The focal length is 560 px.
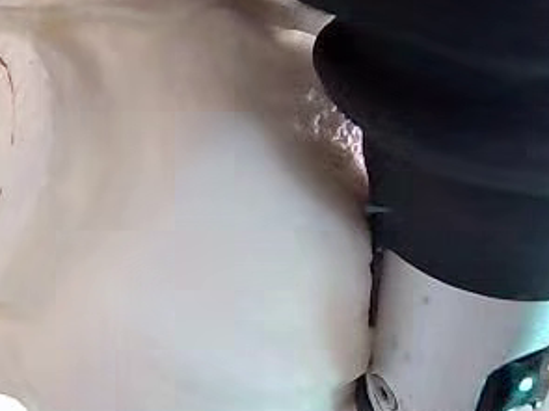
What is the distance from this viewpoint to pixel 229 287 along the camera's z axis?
8.0 cm

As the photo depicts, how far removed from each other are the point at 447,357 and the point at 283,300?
0.078 ft

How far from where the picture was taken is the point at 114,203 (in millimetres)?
80

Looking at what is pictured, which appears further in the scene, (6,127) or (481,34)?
(6,127)

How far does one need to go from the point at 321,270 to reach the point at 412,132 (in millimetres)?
27

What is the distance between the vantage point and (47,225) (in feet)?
0.263

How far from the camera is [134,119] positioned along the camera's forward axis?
81 mm

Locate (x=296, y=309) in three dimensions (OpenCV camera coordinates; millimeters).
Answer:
(3, 15, 84)

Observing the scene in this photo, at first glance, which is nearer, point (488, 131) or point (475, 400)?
point (488, 131)

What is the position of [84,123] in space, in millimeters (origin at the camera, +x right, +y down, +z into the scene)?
(-28, -12, 79)

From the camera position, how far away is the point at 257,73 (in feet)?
0.274

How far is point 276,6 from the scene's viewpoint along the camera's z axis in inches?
3.45

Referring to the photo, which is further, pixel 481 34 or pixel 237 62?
pixel 237 62

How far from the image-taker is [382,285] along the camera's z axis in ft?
0.280

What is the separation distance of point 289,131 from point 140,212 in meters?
0.025

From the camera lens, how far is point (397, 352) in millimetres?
86

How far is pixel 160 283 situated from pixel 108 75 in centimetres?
3.2

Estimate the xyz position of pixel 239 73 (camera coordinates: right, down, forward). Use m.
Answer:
(-0.005, -0.019, 0.083)

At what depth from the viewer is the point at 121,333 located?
80mm

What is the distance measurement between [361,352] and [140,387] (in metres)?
0.035
